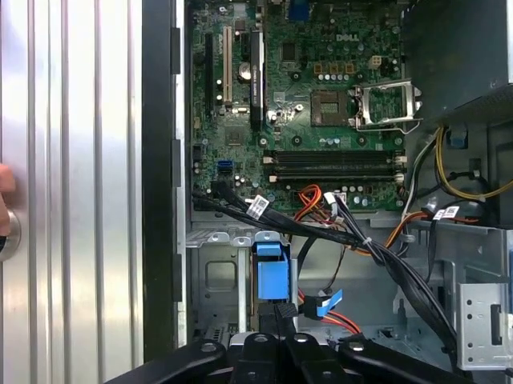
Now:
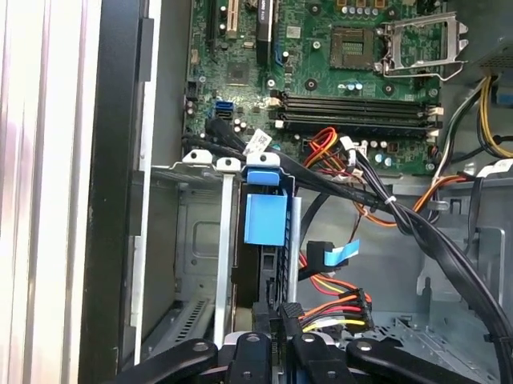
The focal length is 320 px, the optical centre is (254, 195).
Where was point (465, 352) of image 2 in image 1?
[434, 357]
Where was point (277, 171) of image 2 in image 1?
[278, 244]
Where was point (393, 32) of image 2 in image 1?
[362, 93]
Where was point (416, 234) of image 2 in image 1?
[388, 267]
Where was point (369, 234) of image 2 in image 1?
[353, 261]
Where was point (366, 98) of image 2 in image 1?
[343, 149]
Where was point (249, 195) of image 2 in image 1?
[259, 263]
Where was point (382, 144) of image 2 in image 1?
[359, 188]
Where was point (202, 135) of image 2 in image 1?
[208, 191]
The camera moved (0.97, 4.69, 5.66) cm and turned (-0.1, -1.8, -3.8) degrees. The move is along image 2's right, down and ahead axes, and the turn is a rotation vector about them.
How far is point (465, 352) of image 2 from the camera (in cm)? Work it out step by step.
Same point in image 1: (434, 357)
Lens distortion: small
Without the rotation = (434, 357) rotated by (0.1, 1.8, 3.8) degrees = (436, 371)
Disparity in x = 436 - 465 = -29 px
Pixels from centre = 436 - 254 = 182 px
Depth = (focal length * move right - pixels from centre * move ahead) / disparity = (320 * 0.97 - 182 * 5.66) / (-29) = (310.4 - 1030.12) / (-29) = -719.72 / (-29) = 24.8 cm
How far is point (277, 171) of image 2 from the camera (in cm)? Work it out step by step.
Same point in image 1: (278, 244)
Lens distortion: small
Without the rotation = (278, 244) rotated by (0.1, 1.8, 3.8) degrees = (285, 245)
Disparity in y = 245 - 171 = 74 px
Pixels from centre = 245 - 195 = 50 px
Depth = (focal length * move down - pixels from centre * move ahead) / disparity = (320 * 4.69 - 50 * 5.66) / 74 = (1500.8 - 283) / 74 = 1217.8 / 74 = 16.5 cm
